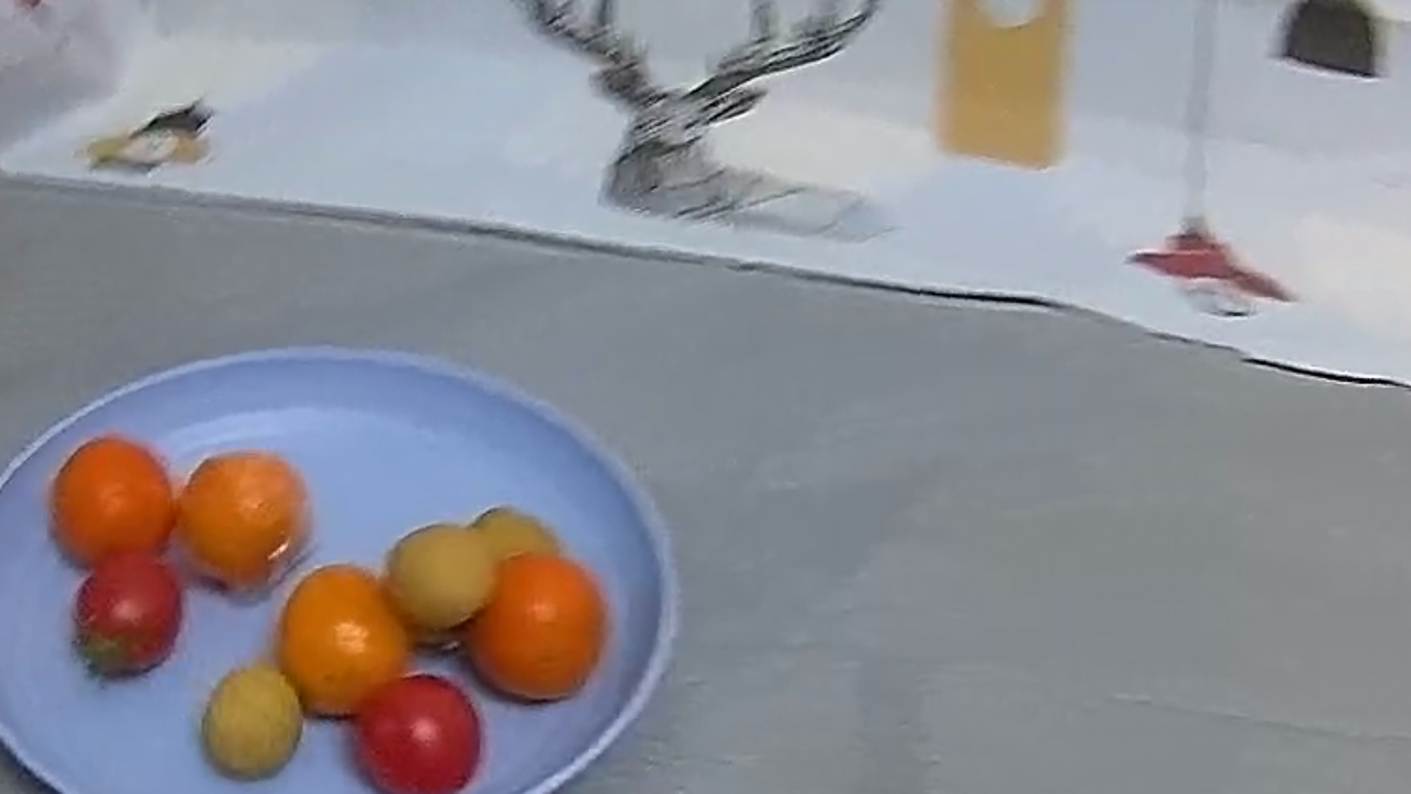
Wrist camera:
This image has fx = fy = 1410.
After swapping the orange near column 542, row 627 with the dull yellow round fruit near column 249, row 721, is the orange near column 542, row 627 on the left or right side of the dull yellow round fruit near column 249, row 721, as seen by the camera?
Left.
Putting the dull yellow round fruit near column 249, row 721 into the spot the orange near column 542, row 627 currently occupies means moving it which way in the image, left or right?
Right.
